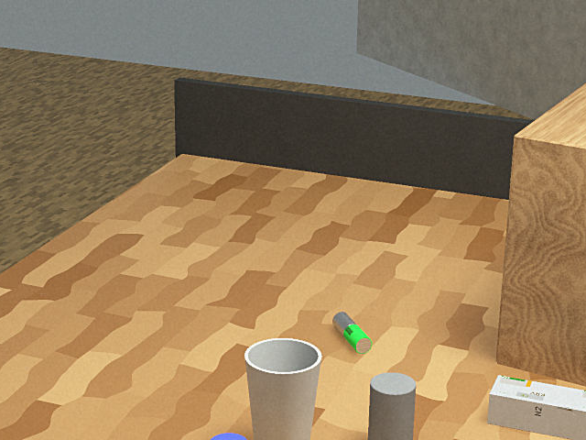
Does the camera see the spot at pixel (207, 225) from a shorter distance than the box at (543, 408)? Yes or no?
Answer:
no
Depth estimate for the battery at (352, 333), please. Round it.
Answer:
144 cm
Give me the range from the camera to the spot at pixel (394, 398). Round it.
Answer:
120 cm
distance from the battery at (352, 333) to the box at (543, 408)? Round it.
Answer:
26 cm
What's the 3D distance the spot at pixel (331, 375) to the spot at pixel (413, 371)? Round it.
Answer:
9 cm
